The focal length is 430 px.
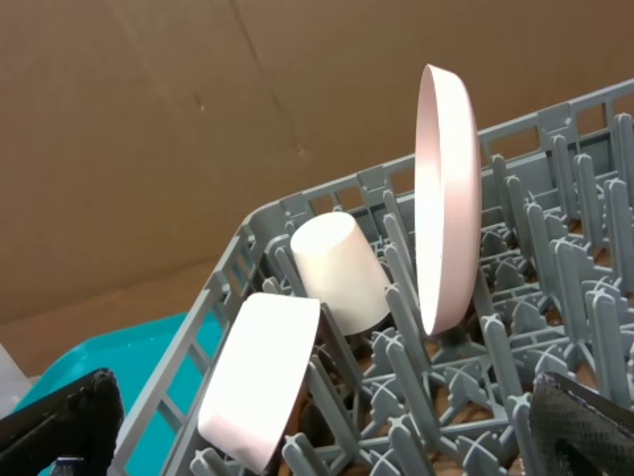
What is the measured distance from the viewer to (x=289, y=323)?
26.7 cm

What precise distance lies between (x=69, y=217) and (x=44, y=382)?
0.983ft

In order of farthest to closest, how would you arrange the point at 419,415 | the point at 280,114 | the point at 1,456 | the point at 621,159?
the point at 280,114 → the point at 621,159 → the point at 419,415 → the point at 1,456

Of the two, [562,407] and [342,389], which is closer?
[562,407]

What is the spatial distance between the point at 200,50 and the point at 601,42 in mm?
481

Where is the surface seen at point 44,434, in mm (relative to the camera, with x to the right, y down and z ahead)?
(-45, 33, 71)

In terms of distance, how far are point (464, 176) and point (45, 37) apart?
61.6cm

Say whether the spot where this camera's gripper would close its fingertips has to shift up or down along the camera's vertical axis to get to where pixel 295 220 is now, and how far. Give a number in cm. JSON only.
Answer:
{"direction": "up", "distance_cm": 5.5}

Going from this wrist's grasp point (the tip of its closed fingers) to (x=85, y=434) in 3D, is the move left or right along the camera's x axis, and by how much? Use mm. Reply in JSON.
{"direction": "left", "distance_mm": 46}

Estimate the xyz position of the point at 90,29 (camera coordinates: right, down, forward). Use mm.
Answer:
(-295, -272, 558)

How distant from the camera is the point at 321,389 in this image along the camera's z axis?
0.800ft

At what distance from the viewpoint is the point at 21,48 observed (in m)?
0.586

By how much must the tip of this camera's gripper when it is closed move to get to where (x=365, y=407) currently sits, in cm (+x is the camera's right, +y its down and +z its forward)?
(3.3, 8.7, 21.1)

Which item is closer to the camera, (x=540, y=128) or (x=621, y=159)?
(x=621, y=159)

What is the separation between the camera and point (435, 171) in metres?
0.338

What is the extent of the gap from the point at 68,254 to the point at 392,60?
64.2cm

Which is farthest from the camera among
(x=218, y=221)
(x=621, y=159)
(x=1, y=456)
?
(x=218, y=221)

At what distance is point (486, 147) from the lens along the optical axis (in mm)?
428

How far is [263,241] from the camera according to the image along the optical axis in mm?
494

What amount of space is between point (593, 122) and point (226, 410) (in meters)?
0.426

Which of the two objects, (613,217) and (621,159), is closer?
(613,217)

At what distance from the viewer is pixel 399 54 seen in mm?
516

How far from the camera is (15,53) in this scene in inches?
23.31

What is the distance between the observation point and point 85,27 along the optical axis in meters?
0.557

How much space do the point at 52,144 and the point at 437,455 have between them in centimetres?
68.1

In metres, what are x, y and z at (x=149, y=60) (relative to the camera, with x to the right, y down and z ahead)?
(-0.221, -0.235, 0.566)

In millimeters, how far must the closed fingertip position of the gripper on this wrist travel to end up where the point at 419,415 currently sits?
174
